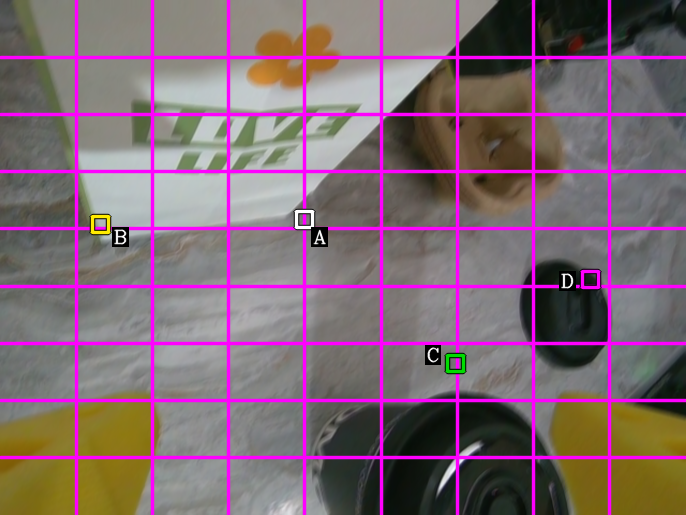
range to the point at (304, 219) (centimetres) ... 27.9
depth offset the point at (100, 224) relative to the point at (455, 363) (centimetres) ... -10.0
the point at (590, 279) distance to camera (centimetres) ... 34.8
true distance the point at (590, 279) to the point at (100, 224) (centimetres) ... 35.5
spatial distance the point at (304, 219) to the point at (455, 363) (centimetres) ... 14.8
